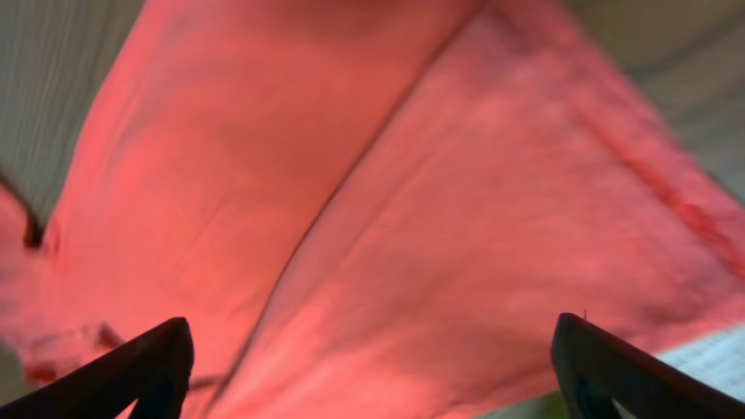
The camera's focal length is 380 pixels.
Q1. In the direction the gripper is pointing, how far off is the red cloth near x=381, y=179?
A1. 0.129m

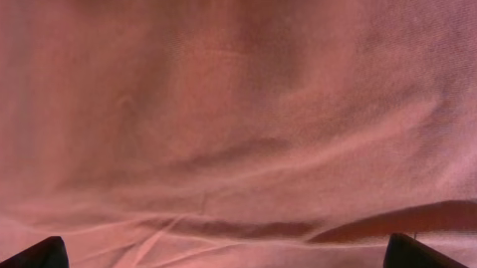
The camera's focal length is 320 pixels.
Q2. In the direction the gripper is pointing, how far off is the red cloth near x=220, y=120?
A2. 0.084m

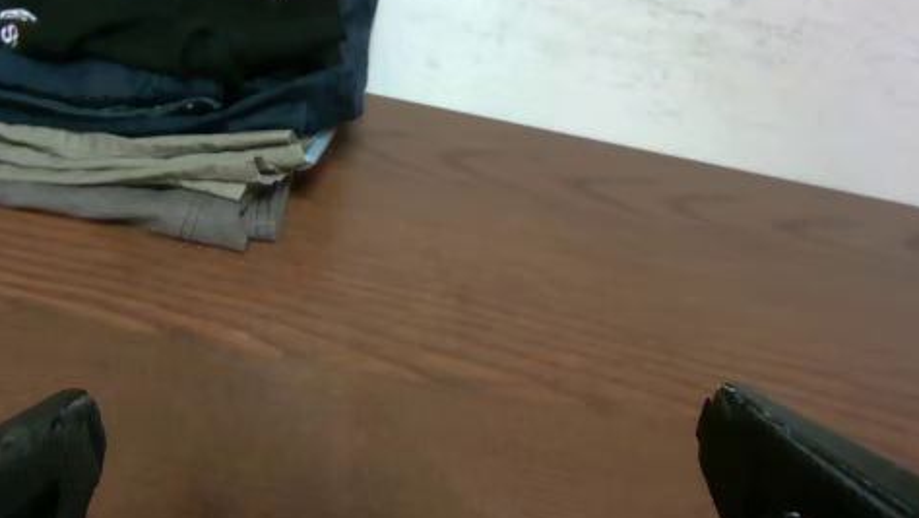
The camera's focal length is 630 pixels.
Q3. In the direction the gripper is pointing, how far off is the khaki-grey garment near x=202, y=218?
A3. 0.253m

